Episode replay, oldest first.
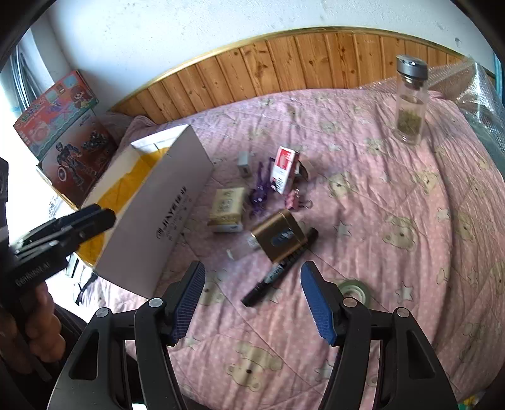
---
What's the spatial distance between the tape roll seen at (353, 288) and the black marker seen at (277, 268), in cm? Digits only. 9.8
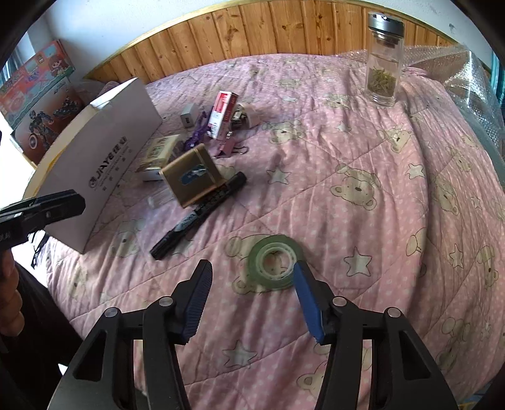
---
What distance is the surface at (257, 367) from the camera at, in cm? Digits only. 12.0
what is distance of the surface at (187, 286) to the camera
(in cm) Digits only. 8.9
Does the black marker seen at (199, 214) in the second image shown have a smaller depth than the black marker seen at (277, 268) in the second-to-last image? Yes
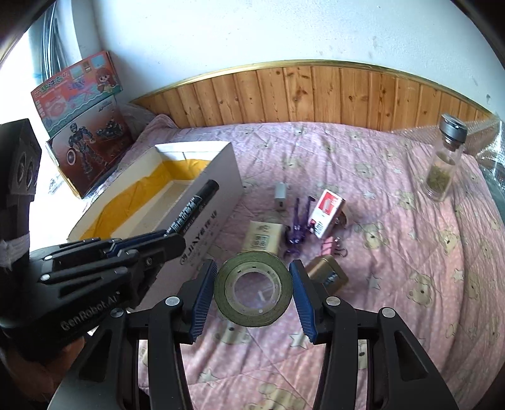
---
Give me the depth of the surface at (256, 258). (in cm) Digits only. 11.8
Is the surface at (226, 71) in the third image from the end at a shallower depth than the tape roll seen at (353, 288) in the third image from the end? No
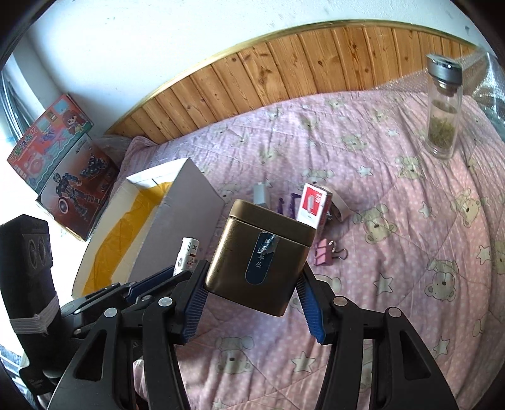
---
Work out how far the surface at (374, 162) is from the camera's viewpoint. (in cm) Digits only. 27.7
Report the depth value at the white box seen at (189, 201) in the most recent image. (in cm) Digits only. 28.2
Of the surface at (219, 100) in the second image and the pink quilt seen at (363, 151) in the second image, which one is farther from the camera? surface at (219, 100) in the second image
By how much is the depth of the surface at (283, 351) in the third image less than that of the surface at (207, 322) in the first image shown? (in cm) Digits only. 3.2
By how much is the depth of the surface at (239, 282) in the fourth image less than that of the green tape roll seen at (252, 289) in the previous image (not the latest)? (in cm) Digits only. 16.7
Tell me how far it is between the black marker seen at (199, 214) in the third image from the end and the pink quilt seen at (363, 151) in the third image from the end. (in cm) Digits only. 21.2
